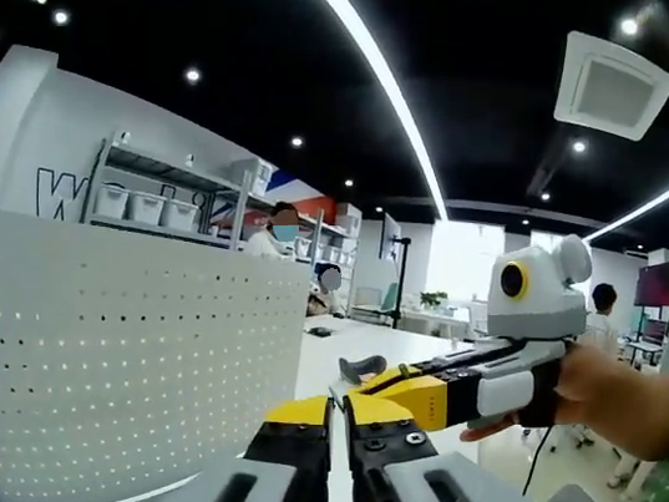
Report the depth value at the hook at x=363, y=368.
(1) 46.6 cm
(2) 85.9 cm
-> 2
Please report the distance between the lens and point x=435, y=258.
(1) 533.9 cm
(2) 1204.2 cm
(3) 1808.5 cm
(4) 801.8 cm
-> 1
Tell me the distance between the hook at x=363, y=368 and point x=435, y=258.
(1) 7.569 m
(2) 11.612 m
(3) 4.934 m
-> 3
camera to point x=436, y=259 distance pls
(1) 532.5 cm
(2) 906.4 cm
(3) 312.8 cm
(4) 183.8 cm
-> 1
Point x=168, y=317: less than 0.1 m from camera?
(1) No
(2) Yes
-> 1
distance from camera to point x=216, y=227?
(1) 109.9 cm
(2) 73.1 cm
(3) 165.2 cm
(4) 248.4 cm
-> 4
